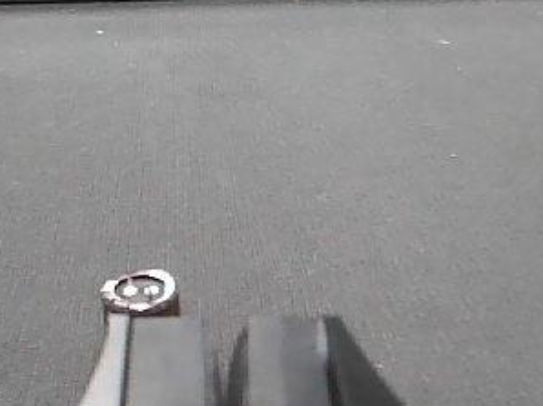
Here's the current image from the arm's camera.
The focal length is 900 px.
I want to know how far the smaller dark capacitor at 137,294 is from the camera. Depth: 15.5 in.
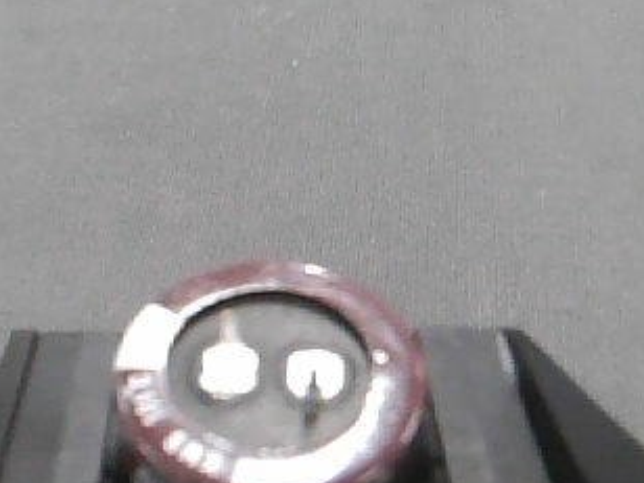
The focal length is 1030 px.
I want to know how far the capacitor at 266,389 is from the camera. Depth: 3.9 in.
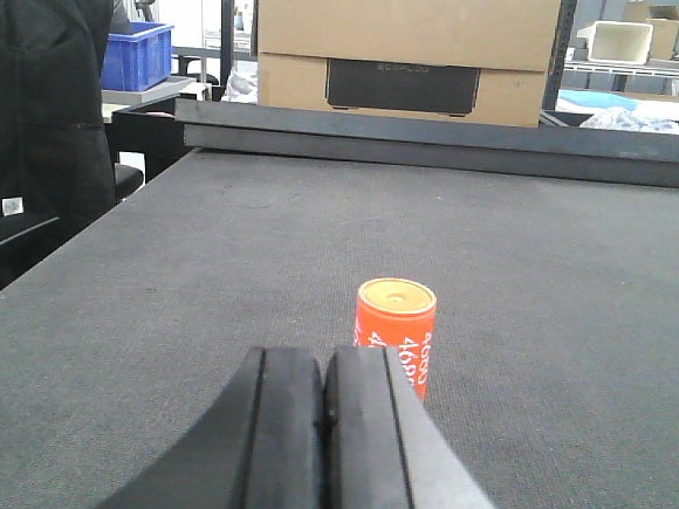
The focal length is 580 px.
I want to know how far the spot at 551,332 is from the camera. Depth: 19.3 in.
